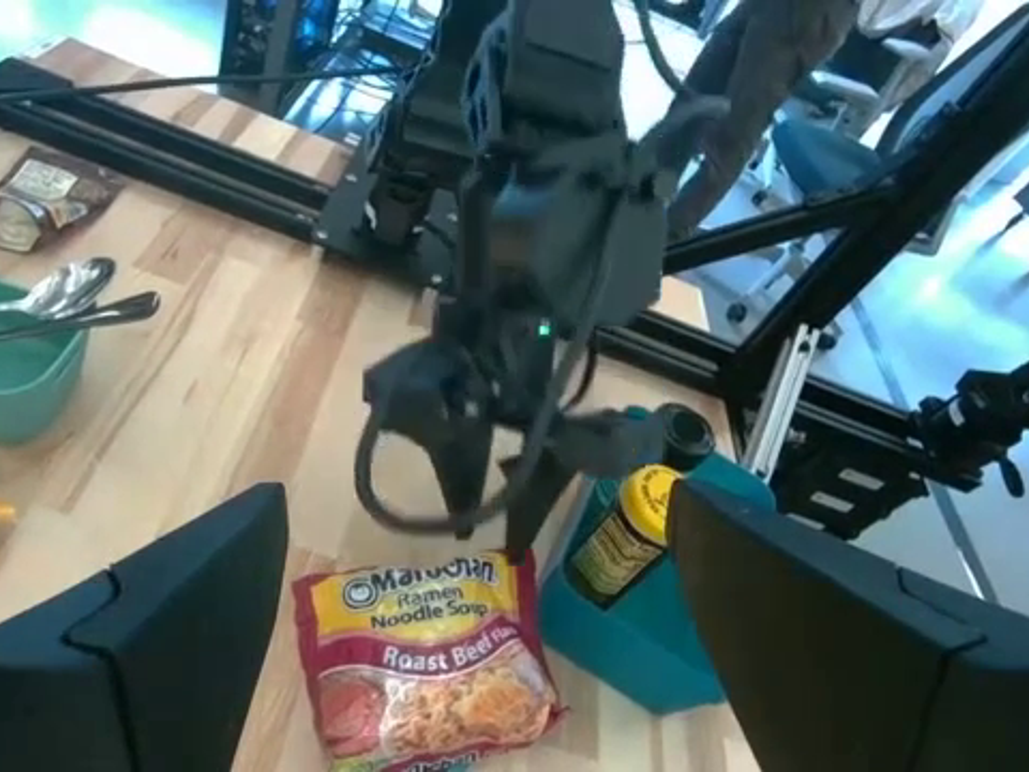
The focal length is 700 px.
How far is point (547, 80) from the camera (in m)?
0.333
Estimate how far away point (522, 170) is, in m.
0.314
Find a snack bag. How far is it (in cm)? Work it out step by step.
Position in the image: (419, 644)
Edges: (308, 681), (541, 650)
Span in the image = √((541 − 308)² + (681 − 650)²) = 235 px
True span ≈ 12.9 cm
Distance from the camera = focal length × true span / span in the image = 700 × 12.9 / 235 = 38.4 cm
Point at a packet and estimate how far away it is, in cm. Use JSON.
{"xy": [24, 224], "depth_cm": 49.9}
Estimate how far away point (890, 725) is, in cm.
6.4
